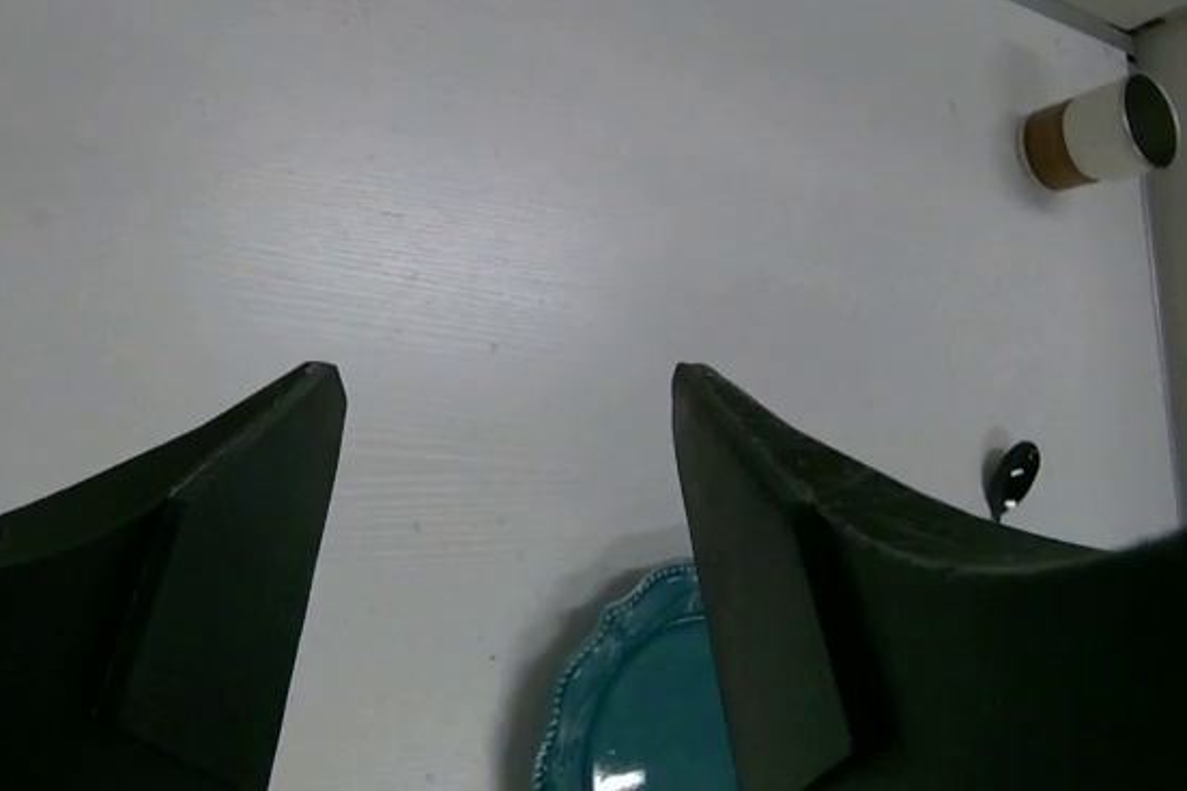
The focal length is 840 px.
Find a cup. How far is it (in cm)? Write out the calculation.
Position in the image: (1110, 134)
Edges: (1083, 95), (1116, 179)
Size in the image = sqrt((1116 - 1083)^2 + (179 - 95)^2) = 90 px
Actual size ≈ 6.8 cm
Depth = focal length * actual size / size in the image = 840 * 6.8 / 90 = 63.5 cm
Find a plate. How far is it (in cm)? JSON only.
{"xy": [637, 725], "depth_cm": 41.8}
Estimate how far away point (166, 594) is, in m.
0.079
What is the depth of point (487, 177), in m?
0.430
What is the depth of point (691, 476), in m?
0.131
